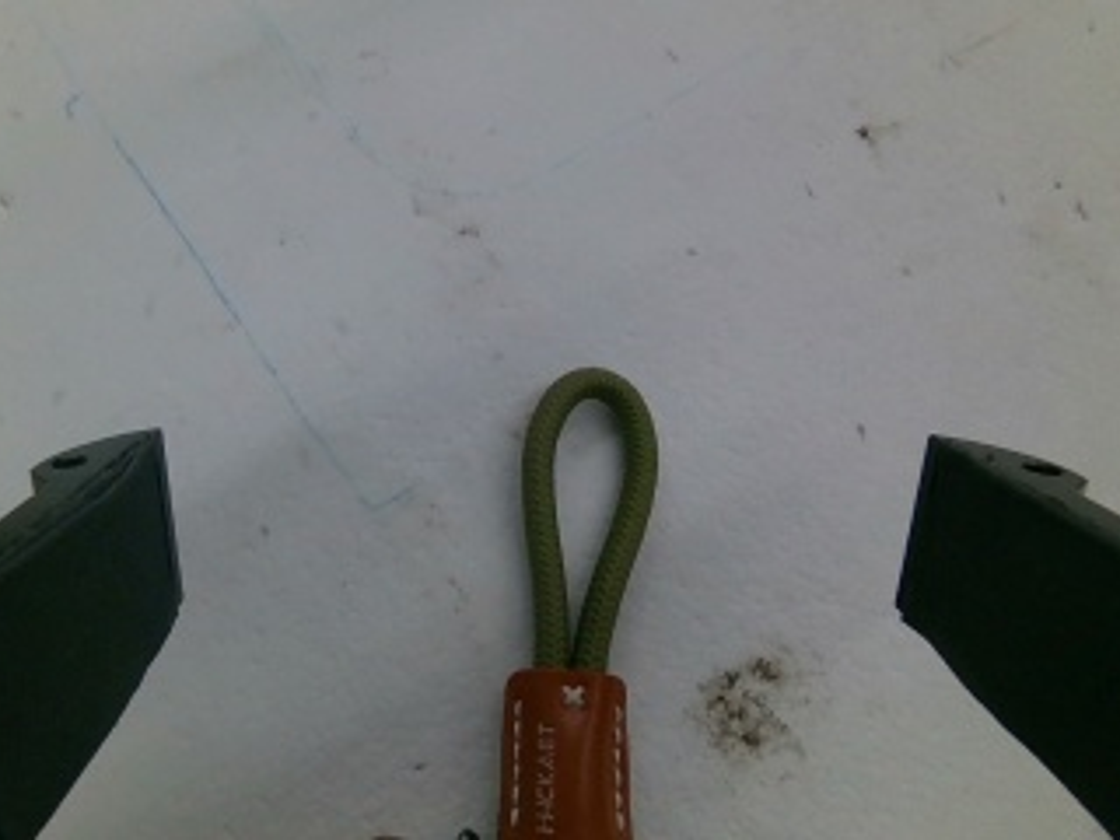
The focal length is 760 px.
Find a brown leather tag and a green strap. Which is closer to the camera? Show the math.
Brown leather tag: at (568, 778), depth ≈ 13.7 cm
Green strap: at (593, 383), depth ≈ 17.0 cm
Compare the depths: 13.7 < 17.0
Closer to the camera: brown leather tag
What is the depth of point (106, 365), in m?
0.18
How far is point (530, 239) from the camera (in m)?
0.19
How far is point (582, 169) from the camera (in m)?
0.20
